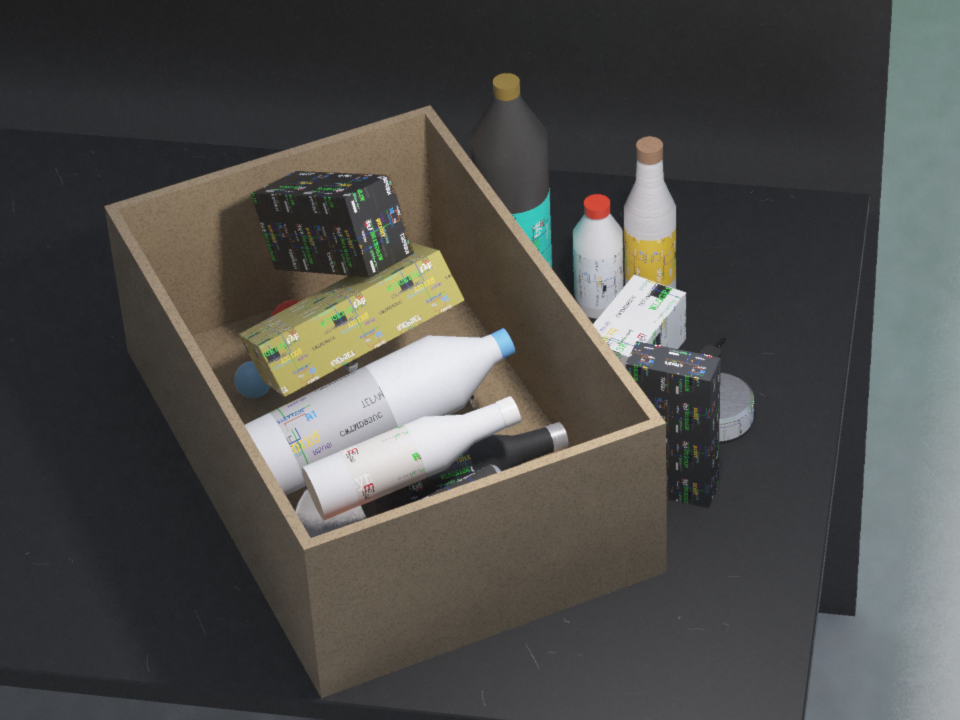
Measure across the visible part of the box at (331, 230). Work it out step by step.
Actual size: about 11.1 cm
Edges: (330, 273), (334, 173)
Size in the image = sqrt((334 - 330)^2 + (273 - 173)^2) = 100 px
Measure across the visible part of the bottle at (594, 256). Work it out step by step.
Actual size: about 5.7 cm
Edges: (573, 256), (622, 256)
Size in the image = 622 - 573 = 49 px
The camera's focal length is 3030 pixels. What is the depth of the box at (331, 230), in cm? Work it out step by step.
Distance from the camera = focal length * actual size / size in the image = 3030 * 11.1 / 100 = 336.3 cm
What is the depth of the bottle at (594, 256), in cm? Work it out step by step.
Distance from the camera = focal length * actual size / size in the image = 3030 * 5.7 / 49 = 352.5 cm
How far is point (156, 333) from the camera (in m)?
3.345
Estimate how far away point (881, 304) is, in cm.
481.9
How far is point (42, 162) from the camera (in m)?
3.816
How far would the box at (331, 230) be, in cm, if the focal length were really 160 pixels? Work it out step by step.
Distance from the camera = focal length * actual size / size in the image = 160 * 11.1 / 100 = 17.8 cm
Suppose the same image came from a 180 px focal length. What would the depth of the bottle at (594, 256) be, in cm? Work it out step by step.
Distance from the camera = focal length * actual size / size in the image = 180 * 5.7 / 49 = 20.9 cm
